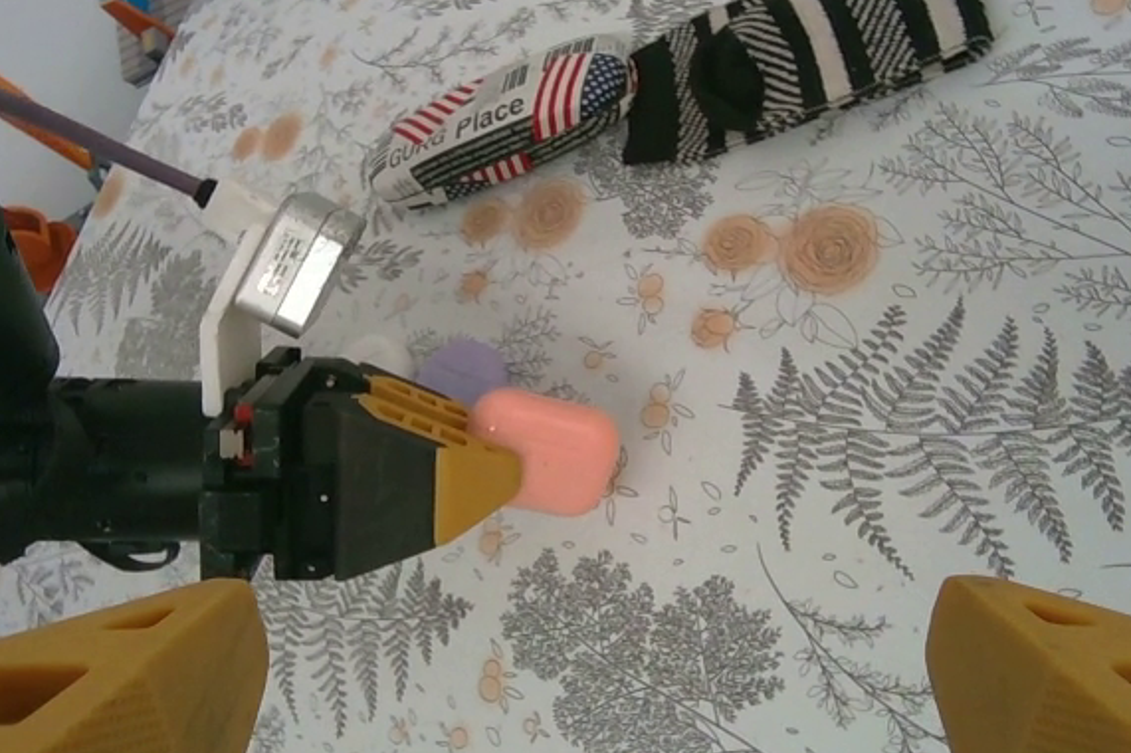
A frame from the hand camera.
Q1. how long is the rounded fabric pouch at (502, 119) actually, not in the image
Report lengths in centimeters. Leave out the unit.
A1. 16.0

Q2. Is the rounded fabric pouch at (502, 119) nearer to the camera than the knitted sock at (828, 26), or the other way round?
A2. knitted sock

